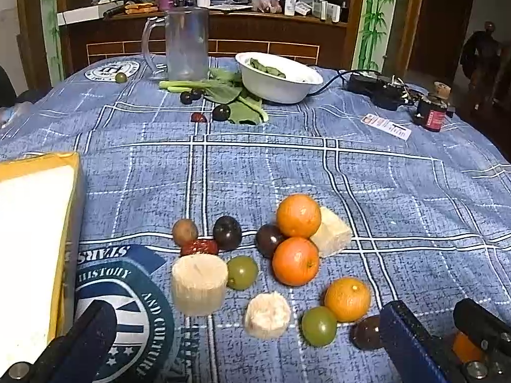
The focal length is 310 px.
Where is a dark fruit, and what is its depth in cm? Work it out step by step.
Position in the image: (228, 234)
Edges: (218, 219), (236, 247)
Span in the image = sqrt((236 - 218)^2 + (247 - 219)^2) = 33 px
Real span ≈ 2.7 cm
Depth = focal length * real span / span in the image = 310 * 2.7 / 33 = 25.4 cm
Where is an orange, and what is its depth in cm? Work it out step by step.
Position in the image: (295, 259)
Edges: (295, 237), (295, 286)
Span in the image = 286 - 237 = 49 px
Real span ≈ 3.5 cm
Depth = focal length * real span / span in the image = 310 * 3.5 / 49 = 22.1 cm
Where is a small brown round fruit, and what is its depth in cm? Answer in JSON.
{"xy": [186, 232], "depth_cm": 24.3}
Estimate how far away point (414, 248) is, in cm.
26.6
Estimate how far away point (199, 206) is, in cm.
28.9
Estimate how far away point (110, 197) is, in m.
0.295
